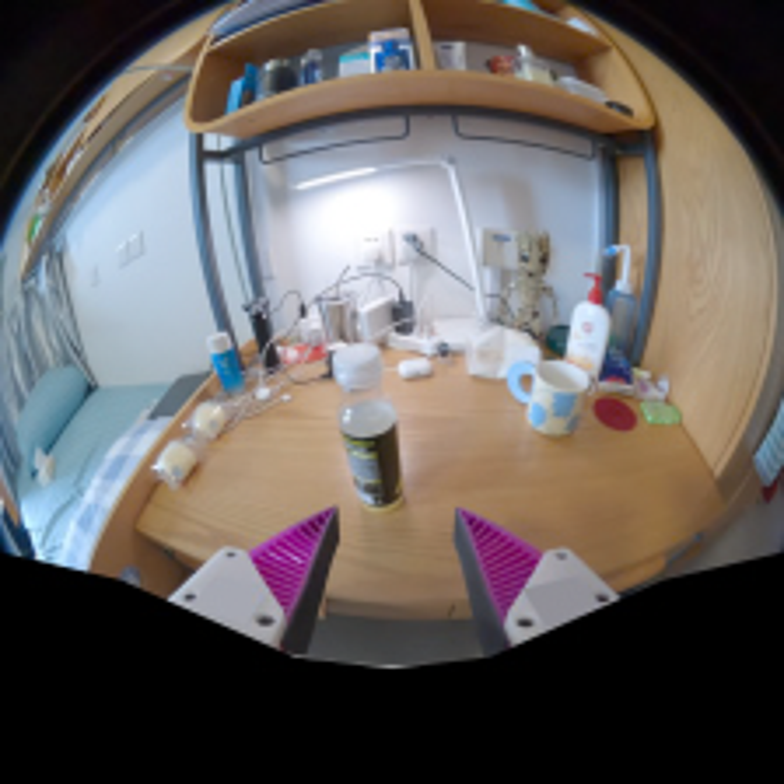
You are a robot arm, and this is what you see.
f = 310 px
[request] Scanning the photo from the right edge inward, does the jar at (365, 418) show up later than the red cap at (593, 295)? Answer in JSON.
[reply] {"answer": "yes"}
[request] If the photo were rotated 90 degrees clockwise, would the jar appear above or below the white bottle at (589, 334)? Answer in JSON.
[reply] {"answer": "above"}
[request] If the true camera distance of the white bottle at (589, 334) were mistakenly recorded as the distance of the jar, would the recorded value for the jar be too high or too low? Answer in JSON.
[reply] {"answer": "too high"}
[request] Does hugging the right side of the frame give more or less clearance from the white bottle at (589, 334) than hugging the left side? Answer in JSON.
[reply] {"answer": "less"}
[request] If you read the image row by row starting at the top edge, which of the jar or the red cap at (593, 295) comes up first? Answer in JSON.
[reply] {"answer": "the red cap"}
